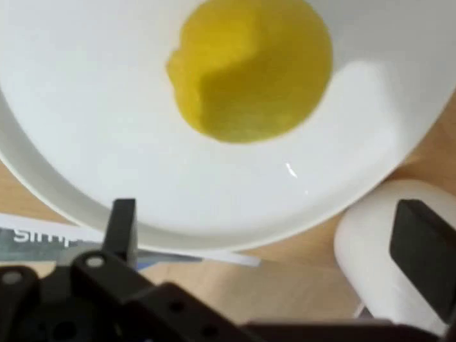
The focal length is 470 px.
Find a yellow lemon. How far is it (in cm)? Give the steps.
Location: (252, 60)
Edges: (181, 36), (321, 94)
Apparent size = √((321 - 181)² + (94 - 36)²) = 152 px
Actual size ≈ 7.1 cm
Distance from the camera = focal length · actual size / apparent size = 470 · 7.1 / 152 = 22.0 cm
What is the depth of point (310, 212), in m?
0.293
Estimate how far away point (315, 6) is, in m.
0.234
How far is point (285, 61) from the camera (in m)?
0.204
